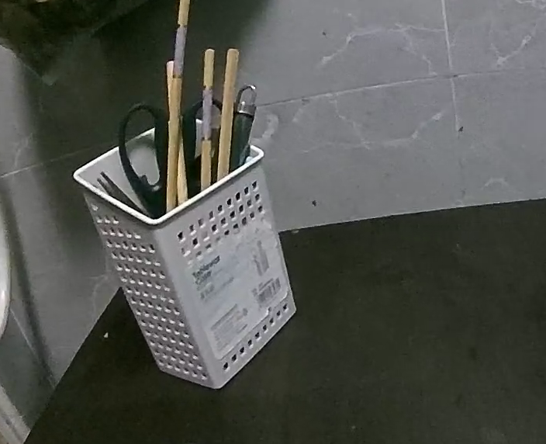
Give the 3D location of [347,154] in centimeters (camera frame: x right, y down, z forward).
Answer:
(7.3, -6.9, 57.9)

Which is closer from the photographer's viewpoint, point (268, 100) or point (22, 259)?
point (268, 100)

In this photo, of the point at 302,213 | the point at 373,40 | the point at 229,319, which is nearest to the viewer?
the point at 229,319

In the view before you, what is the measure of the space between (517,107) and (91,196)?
1.298 ft

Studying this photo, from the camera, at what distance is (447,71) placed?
522 millimetres

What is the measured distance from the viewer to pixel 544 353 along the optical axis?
1.179 ft

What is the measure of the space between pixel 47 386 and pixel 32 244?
8.79 inches

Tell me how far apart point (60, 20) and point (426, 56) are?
0.329 m

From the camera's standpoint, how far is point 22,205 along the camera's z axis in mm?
674

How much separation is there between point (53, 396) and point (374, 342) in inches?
11.02

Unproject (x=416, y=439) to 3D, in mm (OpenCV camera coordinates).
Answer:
(85, 132, 325)

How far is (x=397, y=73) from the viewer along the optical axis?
0.533 m

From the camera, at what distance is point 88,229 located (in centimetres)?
67.7

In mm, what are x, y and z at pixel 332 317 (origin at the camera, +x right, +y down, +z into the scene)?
(48, 77, 459)

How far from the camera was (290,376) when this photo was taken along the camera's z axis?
1.338 feet

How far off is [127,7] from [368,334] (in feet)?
1.107

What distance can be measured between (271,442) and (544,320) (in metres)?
0.220

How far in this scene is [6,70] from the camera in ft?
1.968

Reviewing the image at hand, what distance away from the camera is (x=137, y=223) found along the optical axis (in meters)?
0.361

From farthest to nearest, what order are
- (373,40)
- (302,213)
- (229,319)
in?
(302,213), (373,40), (229,319)

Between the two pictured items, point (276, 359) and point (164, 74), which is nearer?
point (276, 359)

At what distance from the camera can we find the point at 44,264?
0.709 meters

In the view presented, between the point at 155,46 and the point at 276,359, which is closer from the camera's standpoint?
the point at 276,359
